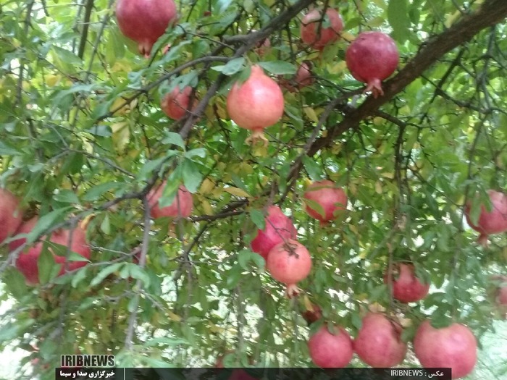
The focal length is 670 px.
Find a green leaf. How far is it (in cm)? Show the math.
Pixel: (47, 223)
Opposite edges: (27, 239), (70, 207)
Size in pixels = sqrt((70 - 27)^2 + (239 - 207)^2) = 54 px
Actual size: about 7.1 cm
Distance = focal length * actual size / size in pixels = 670 * 7.1 / 54 = 88.1 cm
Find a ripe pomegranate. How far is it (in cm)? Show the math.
Pixel: (256, 103)
Opposite edges: (253, 142), (258, 66)
Size in pixels = sqrt((258 - 253)^2 + (142 - 66)^2) = 76 px
Actual size: about 10.8 cm
Distance = focal length * actual size / size in pixels = 670 * 10.8 / 76 = 95.2 cm
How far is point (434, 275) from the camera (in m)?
1.30
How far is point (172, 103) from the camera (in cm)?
112.1
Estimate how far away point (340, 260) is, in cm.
129.0
